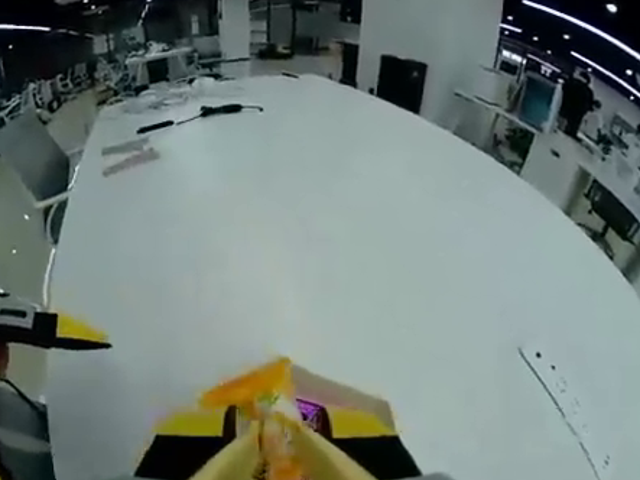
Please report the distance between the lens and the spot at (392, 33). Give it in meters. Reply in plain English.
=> Depth: 2.41 m.
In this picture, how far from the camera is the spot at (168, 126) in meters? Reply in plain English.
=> Roughly 0.83 m from the viewpoint.
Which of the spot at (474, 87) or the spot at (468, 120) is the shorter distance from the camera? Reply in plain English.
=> Should be the spot at (474, 87).
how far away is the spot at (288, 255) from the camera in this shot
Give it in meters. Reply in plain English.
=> The camera is 0.43 m from the spot at (288, 255).
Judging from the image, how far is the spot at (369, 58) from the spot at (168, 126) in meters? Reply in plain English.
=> About 2.69 m, straight-line.
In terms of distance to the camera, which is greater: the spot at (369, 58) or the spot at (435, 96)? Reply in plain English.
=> The spot at (369, 58), I'd say.
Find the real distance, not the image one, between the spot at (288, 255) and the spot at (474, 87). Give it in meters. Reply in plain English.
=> Straight line: 2.52 m.
